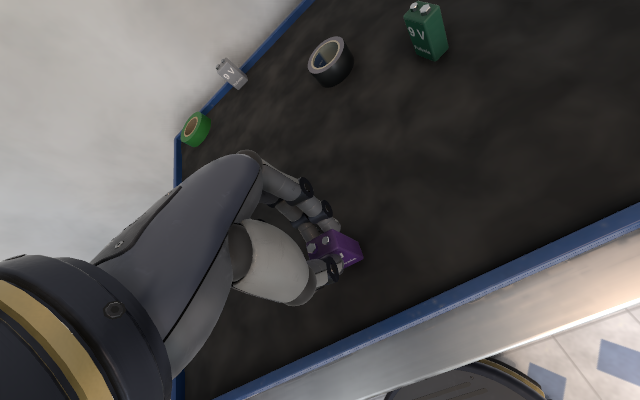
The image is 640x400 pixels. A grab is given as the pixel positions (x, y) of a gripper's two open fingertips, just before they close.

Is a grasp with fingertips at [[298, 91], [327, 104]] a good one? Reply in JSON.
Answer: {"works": false, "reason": "misses"}

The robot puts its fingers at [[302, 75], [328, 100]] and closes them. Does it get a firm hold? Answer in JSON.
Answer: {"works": false, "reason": "slips"}

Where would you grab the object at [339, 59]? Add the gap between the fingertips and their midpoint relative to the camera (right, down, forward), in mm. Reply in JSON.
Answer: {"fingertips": [[311, 87], [358, 44]], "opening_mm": 72, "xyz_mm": [16, -160, 310]}

